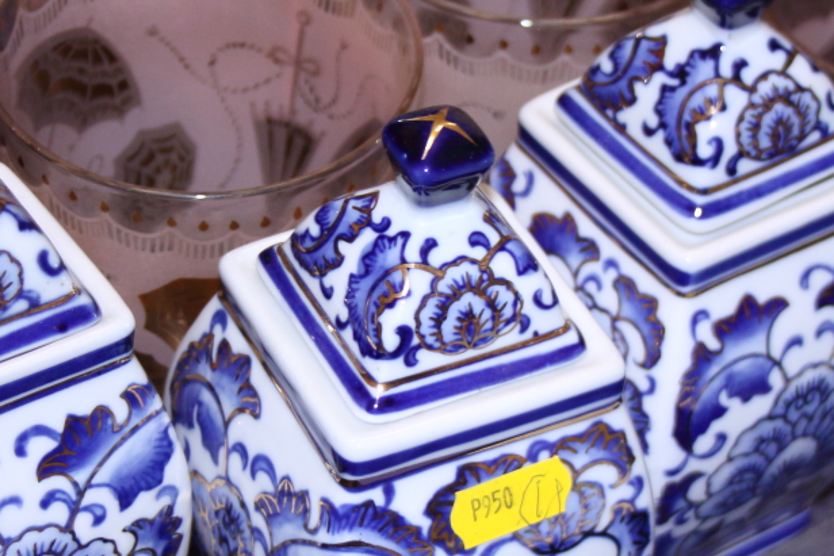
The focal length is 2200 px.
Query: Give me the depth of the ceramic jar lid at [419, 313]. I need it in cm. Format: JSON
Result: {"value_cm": 35.3}
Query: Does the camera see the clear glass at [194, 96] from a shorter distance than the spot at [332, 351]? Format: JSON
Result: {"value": false}
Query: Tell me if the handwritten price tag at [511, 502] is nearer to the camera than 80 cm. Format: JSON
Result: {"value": true}
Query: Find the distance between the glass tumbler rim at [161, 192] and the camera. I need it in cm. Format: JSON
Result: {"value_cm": 39.7}
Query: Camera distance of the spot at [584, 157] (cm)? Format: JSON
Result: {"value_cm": 40.4}
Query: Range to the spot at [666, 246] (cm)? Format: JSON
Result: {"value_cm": 38.8}
